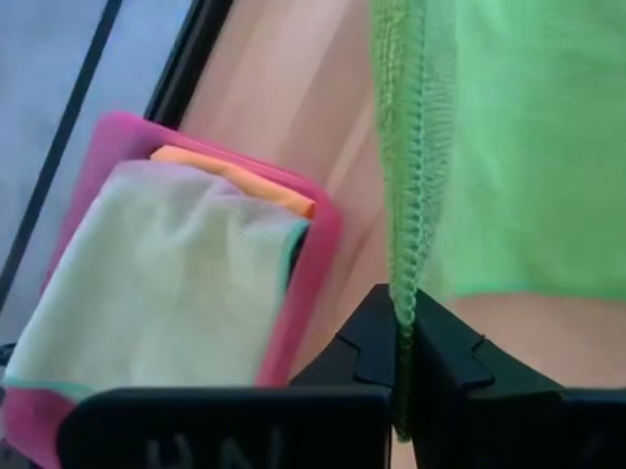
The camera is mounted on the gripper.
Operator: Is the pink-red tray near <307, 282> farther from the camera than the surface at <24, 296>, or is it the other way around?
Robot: Probably the surface at <24, 296>.
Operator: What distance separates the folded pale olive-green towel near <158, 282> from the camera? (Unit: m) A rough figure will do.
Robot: Estimated at 0.30 meters.
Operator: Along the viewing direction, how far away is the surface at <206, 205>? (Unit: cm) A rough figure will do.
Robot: Its depth is about 29 centimeters.
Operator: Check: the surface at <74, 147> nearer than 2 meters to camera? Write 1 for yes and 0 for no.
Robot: 1
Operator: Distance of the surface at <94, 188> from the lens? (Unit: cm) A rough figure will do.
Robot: That's 33 centimeters.
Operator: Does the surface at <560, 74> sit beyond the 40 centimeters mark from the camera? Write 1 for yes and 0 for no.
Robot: 0
